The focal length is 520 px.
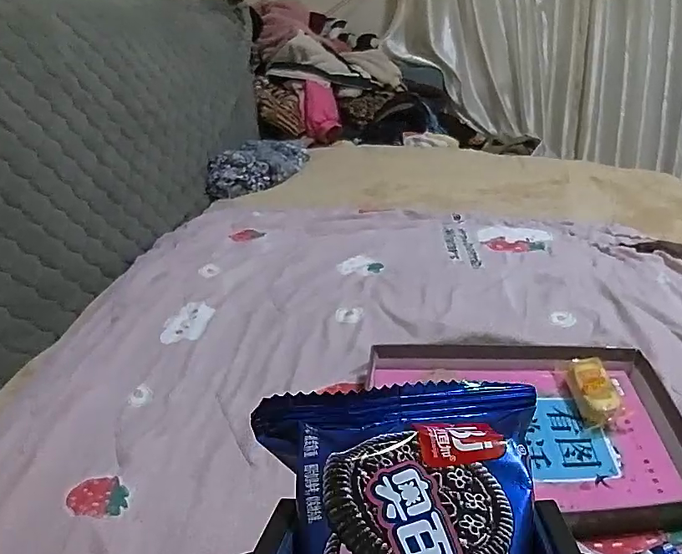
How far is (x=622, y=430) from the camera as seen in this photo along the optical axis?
437 millimetres

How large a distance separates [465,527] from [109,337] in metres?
0.629

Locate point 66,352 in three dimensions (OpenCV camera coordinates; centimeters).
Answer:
(-36.1, 8.0, 60.2)

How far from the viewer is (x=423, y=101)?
2.221m

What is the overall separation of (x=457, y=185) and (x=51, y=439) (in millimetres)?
1077

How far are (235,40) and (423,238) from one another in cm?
115.4

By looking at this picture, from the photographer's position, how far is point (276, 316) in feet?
2.165

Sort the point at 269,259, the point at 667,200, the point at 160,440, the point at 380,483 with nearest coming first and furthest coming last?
the point at 380,483
the point at 160,440
the point at 269,259
the point at 667,200

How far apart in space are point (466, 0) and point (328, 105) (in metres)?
1.144

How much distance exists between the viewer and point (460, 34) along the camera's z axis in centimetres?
241.6

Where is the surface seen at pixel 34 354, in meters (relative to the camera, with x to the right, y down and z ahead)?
(-0.453, 0.089, 0.657)

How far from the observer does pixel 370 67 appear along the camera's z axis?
206.3cm

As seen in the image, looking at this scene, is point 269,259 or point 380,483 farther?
point 269,259

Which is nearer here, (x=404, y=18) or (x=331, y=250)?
(x=331, y=250)

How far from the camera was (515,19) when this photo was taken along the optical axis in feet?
7.700

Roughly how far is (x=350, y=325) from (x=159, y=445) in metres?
0.275

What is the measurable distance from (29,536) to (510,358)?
1.683 ft

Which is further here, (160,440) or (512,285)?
(512,285)

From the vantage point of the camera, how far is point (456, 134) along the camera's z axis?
225.3 cm

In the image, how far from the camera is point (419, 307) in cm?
66.2

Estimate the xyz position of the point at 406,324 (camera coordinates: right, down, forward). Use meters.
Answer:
(0.080, 0.058, 0.623)

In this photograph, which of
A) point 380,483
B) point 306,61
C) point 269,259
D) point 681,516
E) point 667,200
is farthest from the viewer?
point 306,61

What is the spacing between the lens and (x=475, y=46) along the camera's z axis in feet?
7.949
